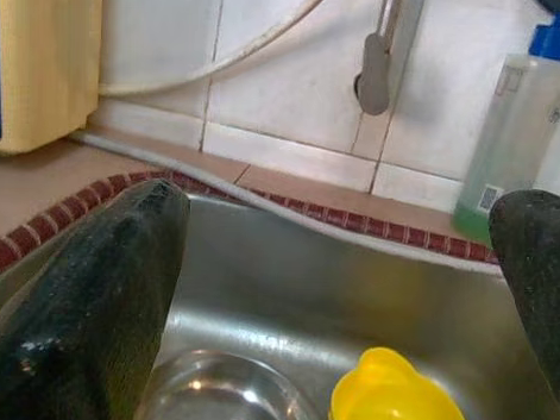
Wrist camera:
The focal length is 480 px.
Prompt: How far is point (383,192) from where the picture was taken, in centimeters? Leave out the unit.
Response: 50.8

Prompt: How far off is point (87,185) from whoever took this picture, in centimeters? Leave out the unit.
Response: 40.3

Prompt: Figure out whether point (414,244) or point (362,154) is nearer the camera.
Response: point (414,244)

Prompt: Tell me if point (74,270) is nearer to the camera than 10cm.
Response: Yes

Prompt: Is point (281,88) at less than 86cm from the camera?
Response: Yes

Prompt: So how far away from us is point (435,118) in this picture, in centimeters? Leave out the unit.
Response: 47.4

